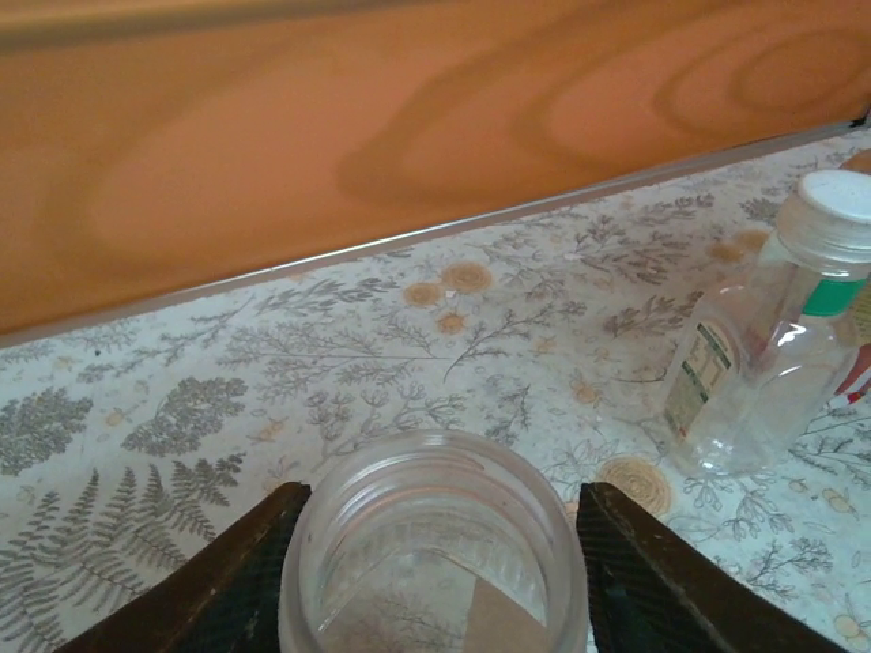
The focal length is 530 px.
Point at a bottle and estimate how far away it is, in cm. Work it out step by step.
Pixel: (769, 346)
Opposite edges: (724, 283), (844, 376)
Apparent size = √((844 − 724)² + (376 − 283)²) = 152 px
True size ≈ 6.6 cm
Distance = focal length × true size / apparent size = 530 × 6.6 / 152 = 23.0 cm
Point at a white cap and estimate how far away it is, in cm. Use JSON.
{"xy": [824, 221], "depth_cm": 19.6}
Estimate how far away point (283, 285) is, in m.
0.418
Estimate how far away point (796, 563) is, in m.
0.257
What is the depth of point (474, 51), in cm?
42.5
